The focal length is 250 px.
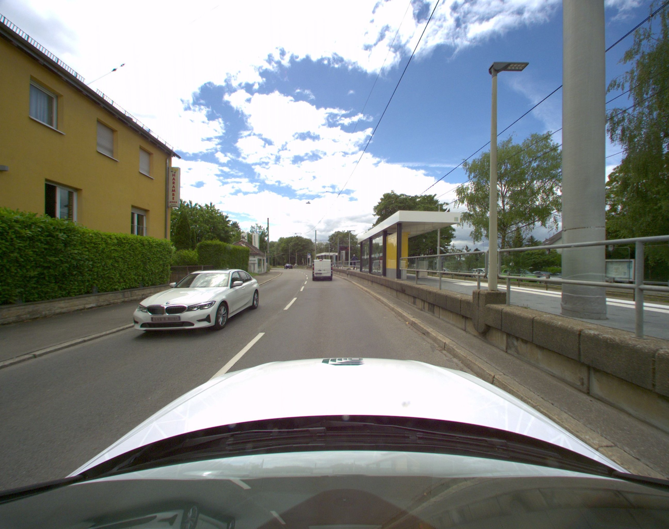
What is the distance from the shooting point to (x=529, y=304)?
4135 mm

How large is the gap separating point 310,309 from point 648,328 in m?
7.40

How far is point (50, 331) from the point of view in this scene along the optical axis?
5603 mm

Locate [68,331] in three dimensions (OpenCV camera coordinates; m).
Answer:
(-6.17, 1.53, 5.70)

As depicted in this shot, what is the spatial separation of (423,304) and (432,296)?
0.92m

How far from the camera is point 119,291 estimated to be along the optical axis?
896cm

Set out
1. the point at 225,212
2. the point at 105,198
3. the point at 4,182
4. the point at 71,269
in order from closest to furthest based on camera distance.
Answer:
the point at 71,269 < the point at 4,182 < the point at 105,198 < the point at 225,212

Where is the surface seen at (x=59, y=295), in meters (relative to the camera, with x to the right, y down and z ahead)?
(-7.87, 0.89, 7.04)

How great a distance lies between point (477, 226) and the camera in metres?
23.7

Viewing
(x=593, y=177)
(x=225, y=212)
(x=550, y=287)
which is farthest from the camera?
(x=225, y=212)

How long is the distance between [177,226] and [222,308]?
16.2m

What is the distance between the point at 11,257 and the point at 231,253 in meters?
13.5

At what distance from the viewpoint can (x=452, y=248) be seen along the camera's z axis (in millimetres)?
31224

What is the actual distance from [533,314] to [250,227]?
2813 inches

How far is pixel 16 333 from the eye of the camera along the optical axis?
5.43 m

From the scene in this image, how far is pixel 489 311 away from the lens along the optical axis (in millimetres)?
4090

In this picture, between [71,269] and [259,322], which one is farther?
[71,269]

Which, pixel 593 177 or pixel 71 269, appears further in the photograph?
pixel 71 269

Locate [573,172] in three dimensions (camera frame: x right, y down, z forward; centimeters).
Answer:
(297, -113, 317)

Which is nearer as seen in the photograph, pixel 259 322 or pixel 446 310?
pixel 446 310

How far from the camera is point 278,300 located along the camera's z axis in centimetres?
1086

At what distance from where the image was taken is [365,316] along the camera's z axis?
7399 mm

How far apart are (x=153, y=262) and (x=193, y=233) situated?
1018cm
